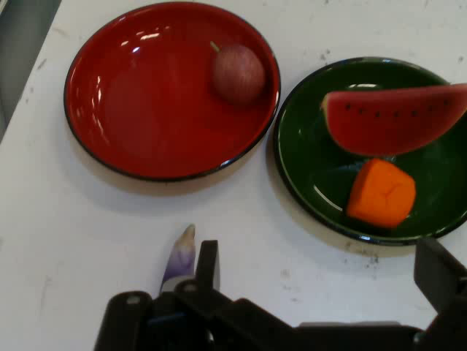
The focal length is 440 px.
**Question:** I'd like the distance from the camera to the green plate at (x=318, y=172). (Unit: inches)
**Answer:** 19.2

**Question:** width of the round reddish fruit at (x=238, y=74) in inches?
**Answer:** 2.3

